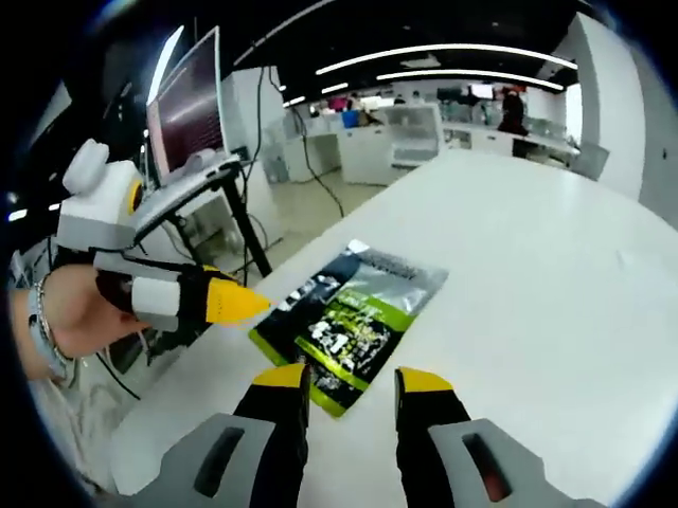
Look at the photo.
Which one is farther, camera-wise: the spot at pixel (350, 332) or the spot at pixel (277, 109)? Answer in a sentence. That would be the spot at pixel (277, 109).
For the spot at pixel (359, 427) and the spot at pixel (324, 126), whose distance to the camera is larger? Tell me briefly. The spot at pixel (324, 126).
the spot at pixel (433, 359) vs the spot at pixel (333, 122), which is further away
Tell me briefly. The spot at pixel (333, 122), I'd say.
